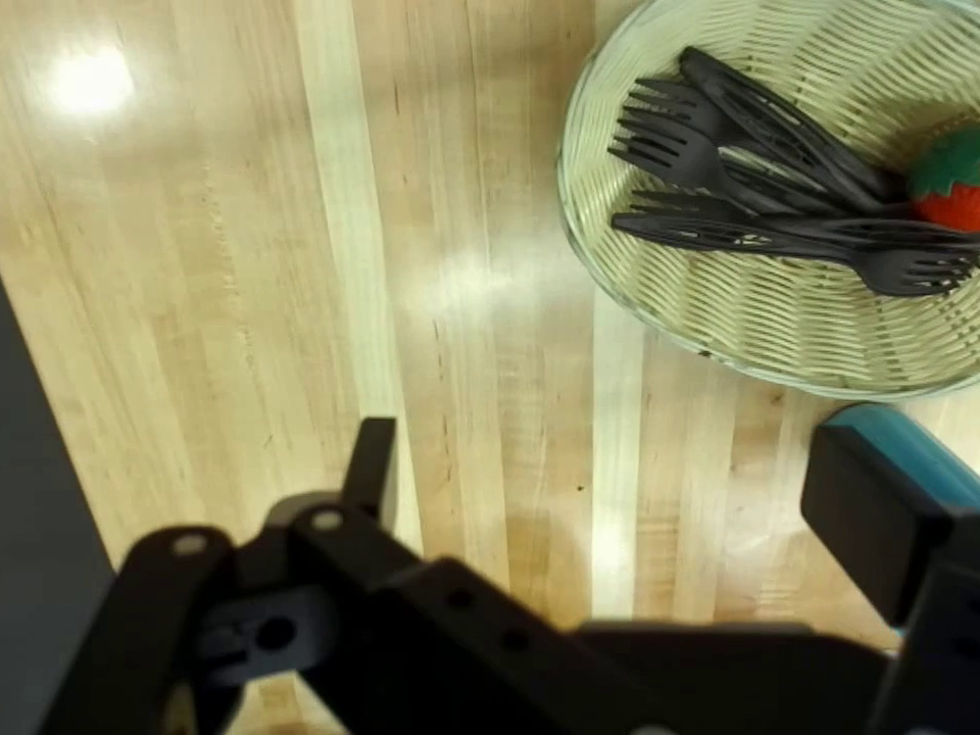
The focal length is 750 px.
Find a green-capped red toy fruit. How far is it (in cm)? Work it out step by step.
Position in the image: (973, 172)
Opposite edges: (971, 124), (971, 231)
Size in the image = 231 - 124 = 107 px
True size: about 4.4 cm
Depth = focal length * true size / size in the image = 750 * 4.4 / 107 = 30.8 cm
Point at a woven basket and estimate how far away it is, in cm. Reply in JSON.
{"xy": [896, 67], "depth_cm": 32.3}
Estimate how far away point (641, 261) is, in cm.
34.5
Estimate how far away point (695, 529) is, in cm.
46.0
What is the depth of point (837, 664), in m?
0.089
